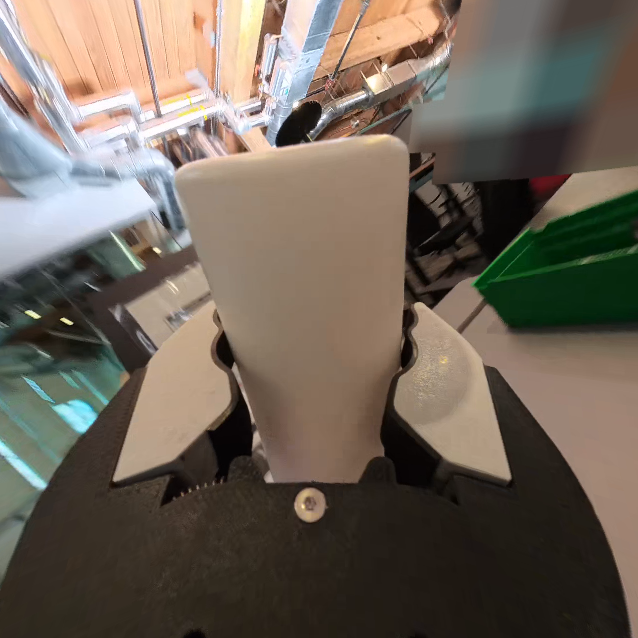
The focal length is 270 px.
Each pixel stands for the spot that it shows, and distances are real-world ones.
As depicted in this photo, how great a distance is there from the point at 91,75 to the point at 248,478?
3.593 metres

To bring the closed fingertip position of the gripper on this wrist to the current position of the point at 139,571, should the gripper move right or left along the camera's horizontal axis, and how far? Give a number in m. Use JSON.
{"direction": "left", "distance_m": 0.027}

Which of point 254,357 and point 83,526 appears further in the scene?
point 254,357

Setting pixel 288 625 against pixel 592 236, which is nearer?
pixel 288 625

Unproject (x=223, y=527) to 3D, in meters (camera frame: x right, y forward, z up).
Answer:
(-0.016, 0.046, -0.036)

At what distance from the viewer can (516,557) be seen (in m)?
0.046

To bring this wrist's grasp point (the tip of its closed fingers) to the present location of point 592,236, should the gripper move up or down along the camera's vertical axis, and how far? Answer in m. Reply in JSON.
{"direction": "up", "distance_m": 0.136}

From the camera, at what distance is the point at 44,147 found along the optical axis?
187.9 cm

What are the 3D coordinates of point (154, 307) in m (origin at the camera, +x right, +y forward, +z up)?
(-0.275, 0.446, 0.019)

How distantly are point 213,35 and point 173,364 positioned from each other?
3.456 m

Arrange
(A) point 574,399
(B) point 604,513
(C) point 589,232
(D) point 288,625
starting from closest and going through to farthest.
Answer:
(D) point 288,625, (B) point 604,513, (A) point 574,399, (C) point 589,232

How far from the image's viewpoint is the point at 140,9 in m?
1.714

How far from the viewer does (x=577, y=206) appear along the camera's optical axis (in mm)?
850

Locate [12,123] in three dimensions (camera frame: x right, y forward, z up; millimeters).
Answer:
(-1900, 1659, 1212)

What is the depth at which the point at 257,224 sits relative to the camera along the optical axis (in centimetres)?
6.6

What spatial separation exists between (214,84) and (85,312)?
388.6cm

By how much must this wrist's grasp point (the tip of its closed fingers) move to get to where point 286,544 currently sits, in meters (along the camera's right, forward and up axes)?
(-0.004, -0.099, -0.046)

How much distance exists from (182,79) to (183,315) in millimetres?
3584

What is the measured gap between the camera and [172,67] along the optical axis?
2640 mm

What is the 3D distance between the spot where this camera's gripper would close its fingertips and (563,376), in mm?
371

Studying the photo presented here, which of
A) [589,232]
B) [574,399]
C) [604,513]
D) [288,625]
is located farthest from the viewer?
[589,232]

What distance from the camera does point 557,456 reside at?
62mm

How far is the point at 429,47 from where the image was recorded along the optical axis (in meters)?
4.792

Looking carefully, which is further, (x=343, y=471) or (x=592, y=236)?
(x=592, y=236)

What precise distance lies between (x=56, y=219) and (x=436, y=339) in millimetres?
3161

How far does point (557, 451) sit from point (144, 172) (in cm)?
312.4

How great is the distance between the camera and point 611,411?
0.269 m
